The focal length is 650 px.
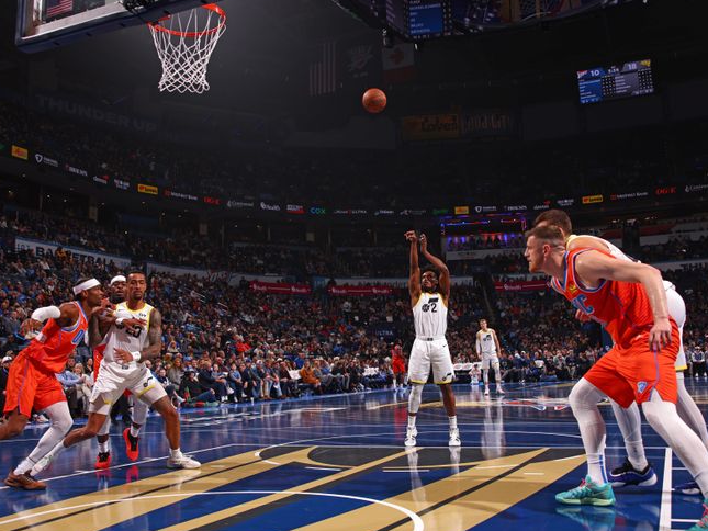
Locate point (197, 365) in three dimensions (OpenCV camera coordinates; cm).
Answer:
(-441, 282, 1838)

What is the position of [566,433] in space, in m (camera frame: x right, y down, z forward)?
(2.71, 2.15, 8.36)

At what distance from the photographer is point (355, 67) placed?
115 feet

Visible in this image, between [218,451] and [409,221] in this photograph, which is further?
[409,221]

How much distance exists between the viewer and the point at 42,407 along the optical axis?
635 centimetres

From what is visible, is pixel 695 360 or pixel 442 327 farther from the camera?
pixel 695 360

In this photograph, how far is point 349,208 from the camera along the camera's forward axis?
4192 centimetres

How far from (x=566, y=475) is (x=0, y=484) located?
5.15 metres

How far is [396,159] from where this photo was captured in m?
46.4

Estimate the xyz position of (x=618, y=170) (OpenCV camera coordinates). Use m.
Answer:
(17.84, -6.41, 44.03)

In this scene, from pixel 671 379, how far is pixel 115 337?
525 cm

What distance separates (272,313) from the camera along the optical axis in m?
33.5

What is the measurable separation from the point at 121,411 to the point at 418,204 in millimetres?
32042

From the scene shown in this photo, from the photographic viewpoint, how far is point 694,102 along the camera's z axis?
41025 millimetres

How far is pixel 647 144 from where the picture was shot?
145 ft

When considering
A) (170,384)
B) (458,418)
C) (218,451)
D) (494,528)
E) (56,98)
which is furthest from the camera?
(56,98)

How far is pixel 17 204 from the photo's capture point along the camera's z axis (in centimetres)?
3236

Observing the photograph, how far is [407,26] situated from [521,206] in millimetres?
23080

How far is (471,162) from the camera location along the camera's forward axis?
46977 mm

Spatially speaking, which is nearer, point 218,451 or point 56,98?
point 218,451

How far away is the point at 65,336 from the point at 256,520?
10.4 ft

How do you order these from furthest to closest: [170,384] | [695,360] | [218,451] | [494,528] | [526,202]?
1. [526,202]
2. [695,360]
3. [170,384]
4. [218,451]
5. [494,528]

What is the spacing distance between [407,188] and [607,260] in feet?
139
